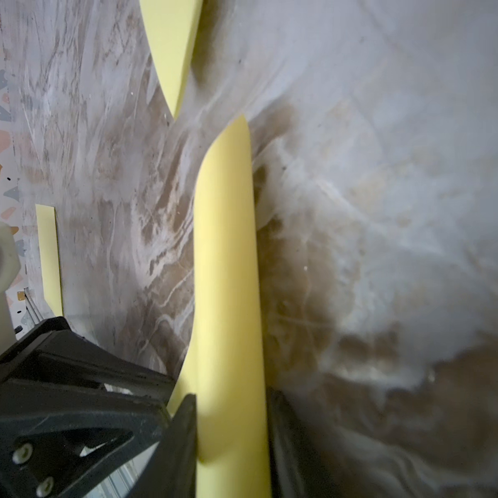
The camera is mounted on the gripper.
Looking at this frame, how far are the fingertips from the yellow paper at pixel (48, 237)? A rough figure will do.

Approximately 38 centimetres.

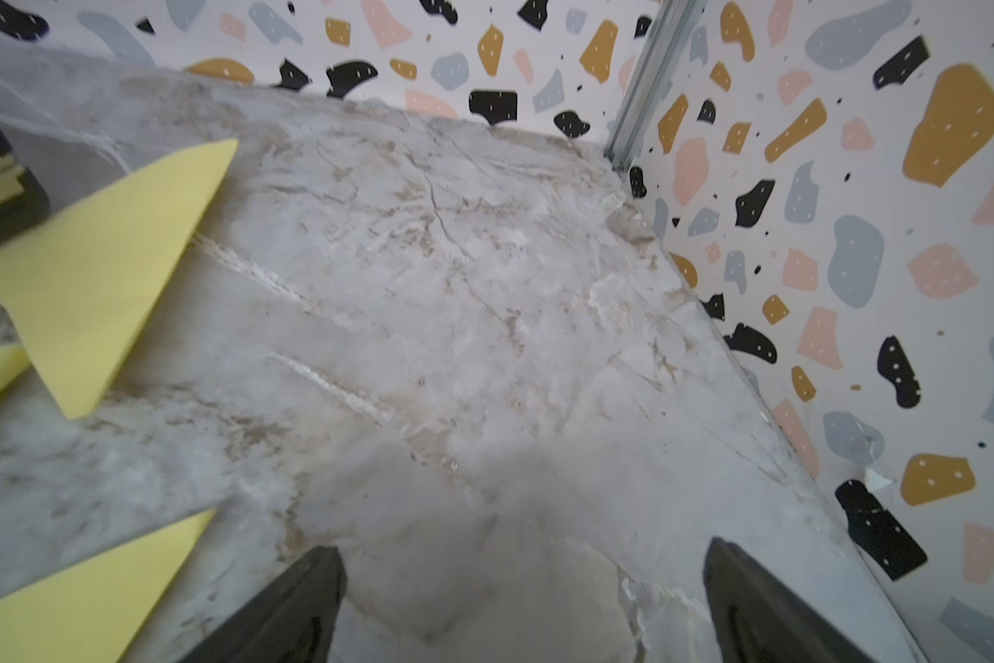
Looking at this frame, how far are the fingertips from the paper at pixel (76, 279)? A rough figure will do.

Approximately 24 centimetres.

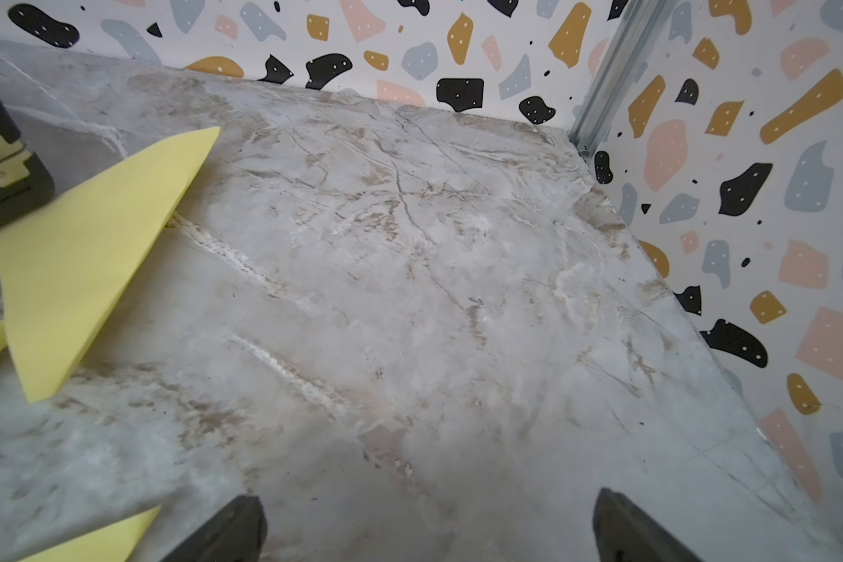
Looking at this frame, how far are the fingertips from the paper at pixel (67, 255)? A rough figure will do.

Approximately 21 centimetres.

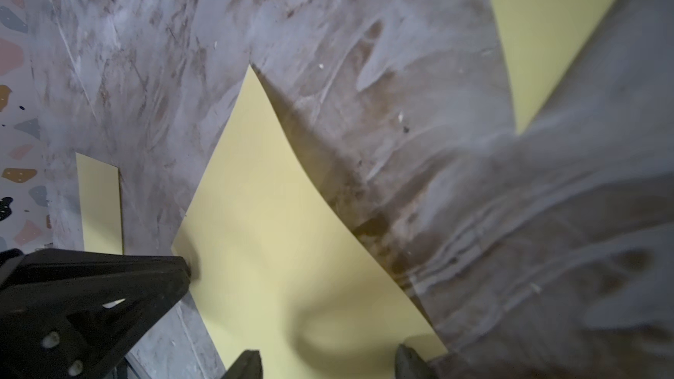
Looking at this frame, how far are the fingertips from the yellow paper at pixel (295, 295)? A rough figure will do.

Approximately 4 centimetres.

